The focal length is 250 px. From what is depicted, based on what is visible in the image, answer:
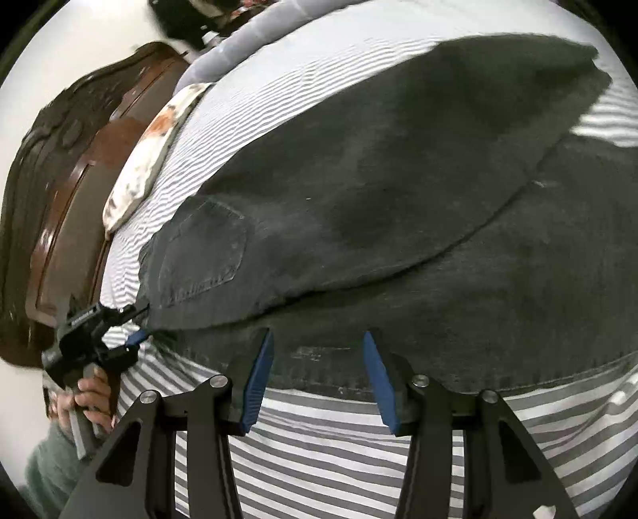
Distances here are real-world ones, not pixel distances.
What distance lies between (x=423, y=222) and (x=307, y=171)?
10.7 centimetres

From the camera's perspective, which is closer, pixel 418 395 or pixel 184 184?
pixel 418 395

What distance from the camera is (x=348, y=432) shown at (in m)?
0.142

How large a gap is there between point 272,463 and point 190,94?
107.7 cm

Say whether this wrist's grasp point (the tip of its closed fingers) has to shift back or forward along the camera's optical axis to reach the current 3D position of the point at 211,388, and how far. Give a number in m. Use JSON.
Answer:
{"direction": "back", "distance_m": 0.060}

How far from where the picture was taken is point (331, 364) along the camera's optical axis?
0.535 ft

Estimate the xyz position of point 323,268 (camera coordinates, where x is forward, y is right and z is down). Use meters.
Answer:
(0.174, 0.005, -0.002)

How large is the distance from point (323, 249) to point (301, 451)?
15.8cm

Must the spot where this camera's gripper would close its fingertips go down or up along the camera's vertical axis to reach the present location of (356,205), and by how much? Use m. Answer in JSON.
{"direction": "up", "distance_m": 0.083}

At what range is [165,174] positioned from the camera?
508 millimetres

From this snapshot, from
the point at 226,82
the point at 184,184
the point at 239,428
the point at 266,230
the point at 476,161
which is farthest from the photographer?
the point at 226,82

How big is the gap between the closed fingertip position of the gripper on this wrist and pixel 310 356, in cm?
5.0

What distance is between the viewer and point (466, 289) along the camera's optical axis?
127mm

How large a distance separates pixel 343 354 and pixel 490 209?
140mm

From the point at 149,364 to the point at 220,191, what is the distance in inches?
9.50

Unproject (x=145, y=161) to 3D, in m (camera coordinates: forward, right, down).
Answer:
(0.522, -0.491, -0.312)

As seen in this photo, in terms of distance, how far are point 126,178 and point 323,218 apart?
67.3cm

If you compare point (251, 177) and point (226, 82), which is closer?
point (251, 177)

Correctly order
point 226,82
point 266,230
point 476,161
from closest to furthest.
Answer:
point 476,161, point 266,230, point 226,82

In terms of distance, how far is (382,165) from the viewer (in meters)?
0.162

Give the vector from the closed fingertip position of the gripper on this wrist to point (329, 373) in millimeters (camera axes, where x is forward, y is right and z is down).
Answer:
(33, 7, 36)

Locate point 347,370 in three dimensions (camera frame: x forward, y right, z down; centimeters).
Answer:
(15.7, 2.0, 6.8)

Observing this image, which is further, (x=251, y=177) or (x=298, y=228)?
(x=251, y=177)

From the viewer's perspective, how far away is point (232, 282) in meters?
0.212

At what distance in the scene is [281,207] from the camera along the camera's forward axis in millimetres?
205

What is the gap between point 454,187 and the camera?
142 millimetres

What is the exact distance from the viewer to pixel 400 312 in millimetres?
146
